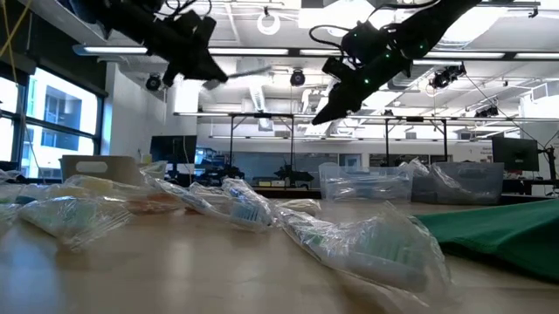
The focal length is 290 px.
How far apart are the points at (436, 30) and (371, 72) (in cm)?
12.6
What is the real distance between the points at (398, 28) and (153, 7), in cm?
43.8
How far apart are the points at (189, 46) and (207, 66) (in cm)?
7.1
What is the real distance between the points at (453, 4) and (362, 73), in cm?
18.3
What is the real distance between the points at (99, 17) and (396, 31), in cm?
50.1
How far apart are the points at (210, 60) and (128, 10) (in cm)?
14.7
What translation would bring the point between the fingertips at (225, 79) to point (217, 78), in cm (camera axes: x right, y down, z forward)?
-1.3, 0.2, -1.9
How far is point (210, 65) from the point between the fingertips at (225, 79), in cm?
4.2
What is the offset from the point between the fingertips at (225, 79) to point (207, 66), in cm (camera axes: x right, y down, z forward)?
-2.7, -1.5, -3.7
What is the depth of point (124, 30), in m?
0.463
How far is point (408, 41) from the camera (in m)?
0.521
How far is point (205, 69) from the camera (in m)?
0.525
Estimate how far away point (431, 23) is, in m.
0.500
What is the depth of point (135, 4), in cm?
46.0
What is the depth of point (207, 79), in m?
0.555
